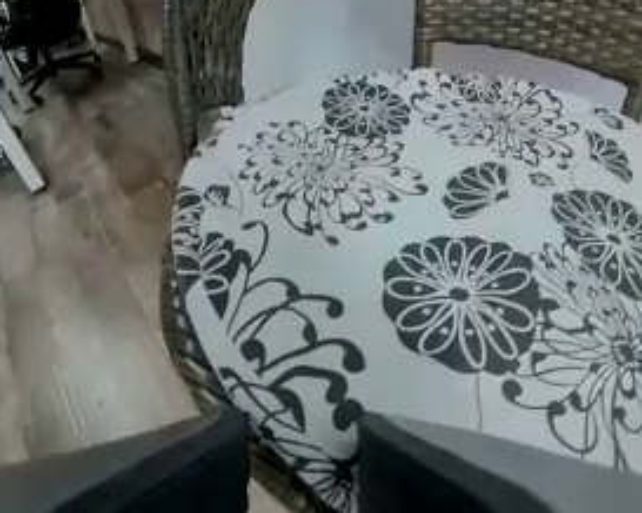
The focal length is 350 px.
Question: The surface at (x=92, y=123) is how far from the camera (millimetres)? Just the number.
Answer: 1276

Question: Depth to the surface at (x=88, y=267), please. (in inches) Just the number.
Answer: 28.5

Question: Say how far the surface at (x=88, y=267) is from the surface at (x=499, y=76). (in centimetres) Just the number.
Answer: 85.4

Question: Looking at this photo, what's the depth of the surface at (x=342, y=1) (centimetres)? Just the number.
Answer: 48.9

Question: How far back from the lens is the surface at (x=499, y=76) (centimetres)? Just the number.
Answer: 33.1

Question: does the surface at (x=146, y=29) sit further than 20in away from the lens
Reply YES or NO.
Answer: YES

